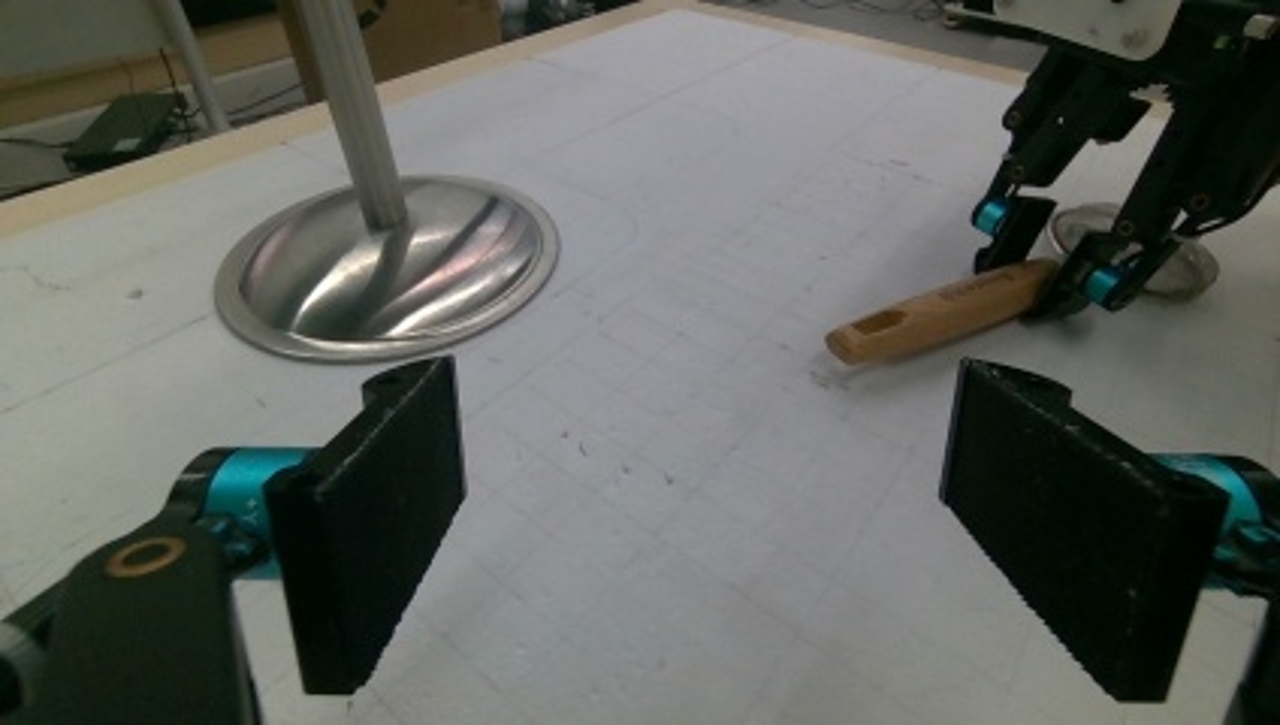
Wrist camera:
[request] To grasp the wooden handle, what opening width is needed? Answer in a sentence.
[reply] The true width of the wooden handle is 19 mm.
[request] What's the camera's distance to the wooden handle? Answer in a sentence.
[reply] The distance from the camera to the wooden handle is 260 mm.
